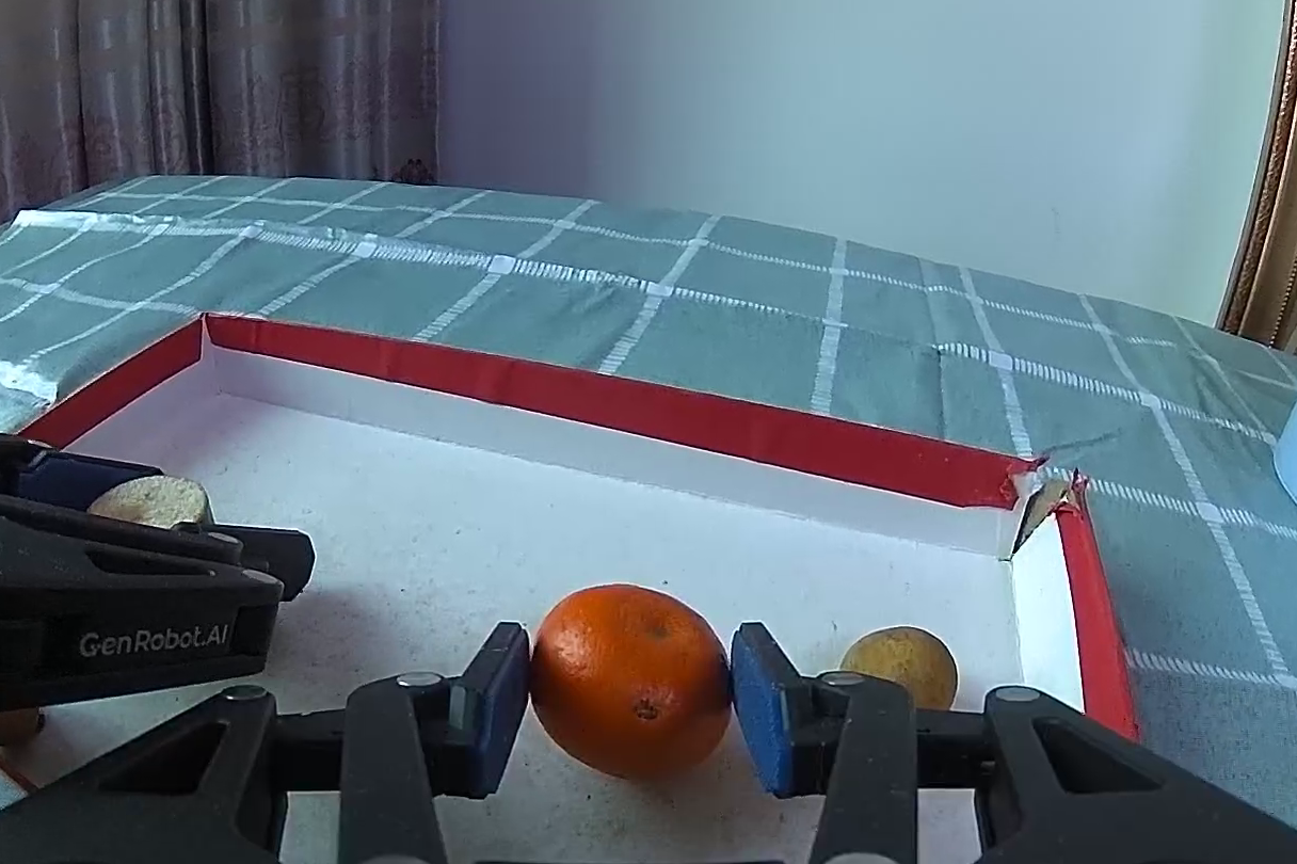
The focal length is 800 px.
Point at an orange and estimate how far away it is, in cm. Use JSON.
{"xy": [630, 680], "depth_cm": 12.8}
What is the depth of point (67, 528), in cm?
11.2
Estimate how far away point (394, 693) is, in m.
0.091
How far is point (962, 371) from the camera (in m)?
0.370
